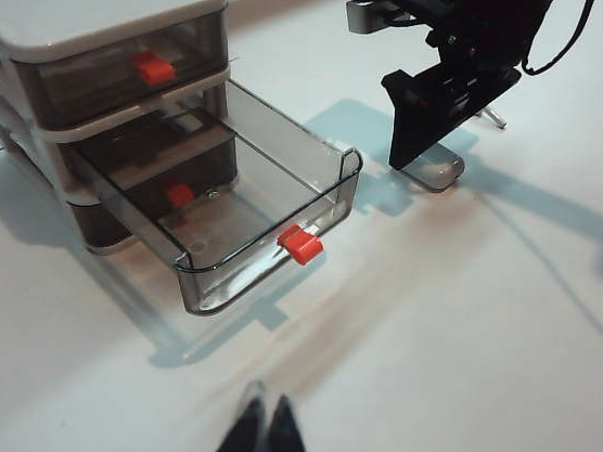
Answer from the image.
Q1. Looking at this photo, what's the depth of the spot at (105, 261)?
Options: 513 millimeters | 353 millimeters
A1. 353 millimeters

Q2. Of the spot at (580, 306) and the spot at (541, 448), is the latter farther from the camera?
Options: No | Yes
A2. No

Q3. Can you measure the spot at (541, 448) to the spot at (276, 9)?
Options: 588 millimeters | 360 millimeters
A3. 588 millimeters

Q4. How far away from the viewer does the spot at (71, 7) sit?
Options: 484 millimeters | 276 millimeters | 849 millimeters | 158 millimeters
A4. 276 millimeters

